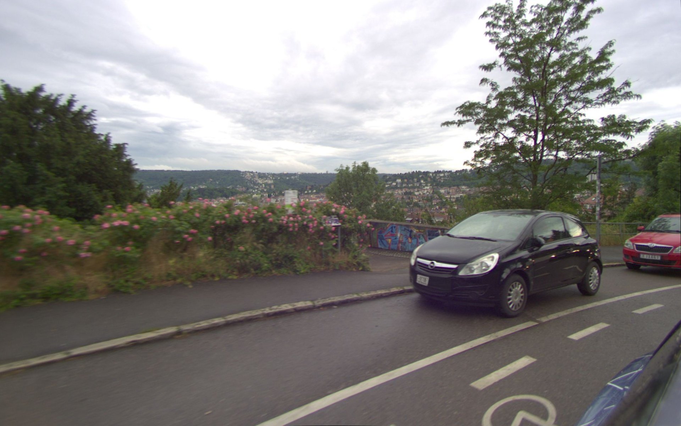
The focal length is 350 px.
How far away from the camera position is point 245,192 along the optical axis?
701cm

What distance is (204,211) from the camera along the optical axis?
257 inches

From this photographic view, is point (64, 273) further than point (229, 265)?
No

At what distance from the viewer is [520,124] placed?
1663cm

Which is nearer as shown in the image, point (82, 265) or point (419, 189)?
point (82, 265)

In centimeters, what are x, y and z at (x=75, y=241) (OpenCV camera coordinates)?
(-377, 45, 509)

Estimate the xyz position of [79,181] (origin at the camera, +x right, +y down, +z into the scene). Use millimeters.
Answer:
(-8456, -870, 11607)

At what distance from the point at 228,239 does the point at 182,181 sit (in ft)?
50.8

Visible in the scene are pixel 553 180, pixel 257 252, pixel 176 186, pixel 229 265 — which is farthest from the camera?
pixel 176 186

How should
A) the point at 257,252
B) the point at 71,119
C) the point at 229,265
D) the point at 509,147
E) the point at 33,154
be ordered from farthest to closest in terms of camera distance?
the point at 509,147
the point at 71,119
the point at 33,154
the point at 257,252
the point at 229,265

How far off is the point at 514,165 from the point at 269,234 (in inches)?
574

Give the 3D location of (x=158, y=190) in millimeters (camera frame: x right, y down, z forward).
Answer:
(-11433, -1124, 22699)

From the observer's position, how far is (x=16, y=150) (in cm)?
1008

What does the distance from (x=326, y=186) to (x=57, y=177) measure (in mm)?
18430

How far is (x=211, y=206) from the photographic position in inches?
266

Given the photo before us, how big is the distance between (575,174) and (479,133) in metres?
4.78

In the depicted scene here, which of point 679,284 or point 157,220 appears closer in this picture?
point 157,220

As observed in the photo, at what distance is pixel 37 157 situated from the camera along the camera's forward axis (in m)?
10.0

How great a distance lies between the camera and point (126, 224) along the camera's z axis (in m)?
5.45

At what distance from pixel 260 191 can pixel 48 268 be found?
3550 millimetres

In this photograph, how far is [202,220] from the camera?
6.41 meters

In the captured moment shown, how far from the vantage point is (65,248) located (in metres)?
5.15

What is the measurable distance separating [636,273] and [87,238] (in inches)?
447
